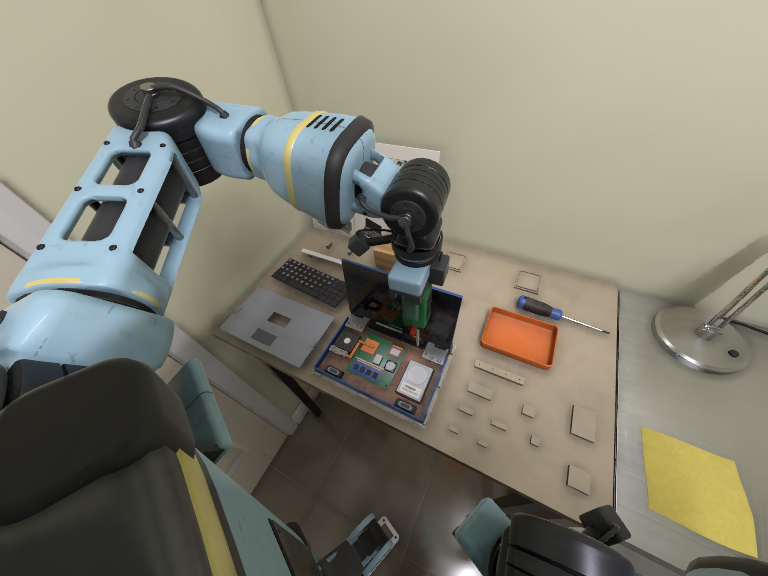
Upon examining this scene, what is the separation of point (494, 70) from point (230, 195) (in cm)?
64.5

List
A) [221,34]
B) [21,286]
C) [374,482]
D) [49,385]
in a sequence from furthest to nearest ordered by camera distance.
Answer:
[374,482] → [221,34] → [21,286] → [49,385]

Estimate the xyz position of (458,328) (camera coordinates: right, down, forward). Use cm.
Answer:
(18.2, 9.9, 70.7)

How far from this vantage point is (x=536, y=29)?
1.583ft

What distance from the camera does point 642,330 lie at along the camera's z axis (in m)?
0.682

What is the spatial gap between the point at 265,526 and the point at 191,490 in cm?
12.8

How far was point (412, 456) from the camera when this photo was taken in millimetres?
1259

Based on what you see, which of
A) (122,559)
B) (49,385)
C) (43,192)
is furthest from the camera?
(43,192)

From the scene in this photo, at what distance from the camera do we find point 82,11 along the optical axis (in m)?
0.424

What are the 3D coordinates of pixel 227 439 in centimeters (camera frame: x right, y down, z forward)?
(-13.1, 12.6, 24.1)

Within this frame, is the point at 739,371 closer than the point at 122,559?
No

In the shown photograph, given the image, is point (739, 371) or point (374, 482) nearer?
point (739, 371)

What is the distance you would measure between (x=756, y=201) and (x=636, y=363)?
35.9cm

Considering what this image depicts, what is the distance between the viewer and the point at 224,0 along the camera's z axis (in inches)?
22.98

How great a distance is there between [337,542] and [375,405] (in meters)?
0.894

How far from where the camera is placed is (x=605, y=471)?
50.4cm

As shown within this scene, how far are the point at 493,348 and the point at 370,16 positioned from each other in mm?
731

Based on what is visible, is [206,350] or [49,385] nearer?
[49,385]

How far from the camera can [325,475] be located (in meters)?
1.246

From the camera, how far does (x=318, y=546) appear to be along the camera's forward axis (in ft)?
3.610

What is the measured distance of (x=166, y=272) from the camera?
30.2 cm

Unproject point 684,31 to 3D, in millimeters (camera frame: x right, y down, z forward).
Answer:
(433, -369, 416)

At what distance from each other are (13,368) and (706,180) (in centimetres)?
91.6
